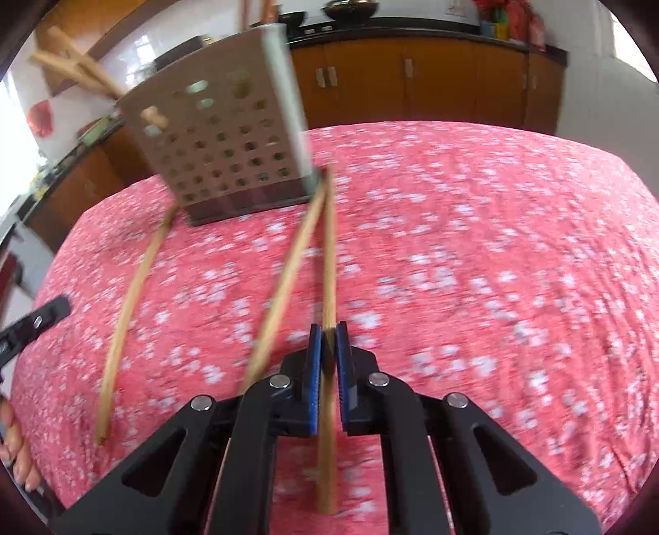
(1) Check: pixel x=250, y=301 nearer than 200 mm to camera?
Solution: Yes
(2) Depth reading at pixel x=242, y=271? Use a full sentence.
Solution: From where the picture was taken, pixel x=242, y=271 is about 171 mm away.
(3) How far does pixel x=344, y=110 lie from the point of view of this shot? Use a full sentence.
Solution: As far as I can tell, pixel x=344, y=110 is 1140 mm from the camera.
(4) dist pixel x=344, y=110 to pixel x=179, y=127? Use a full sentence.
Solution: In the real scene, pixel x=344, y=110 and pixel x=179, y=127 are separated by 1244 mm, point to point.
(5) How far away from the viewer does pixel x=295, y=292 sit? Tell me briefly.
Solution: Along the camera's viewing axis, pixel x=295, y=292 is 153 mm out.
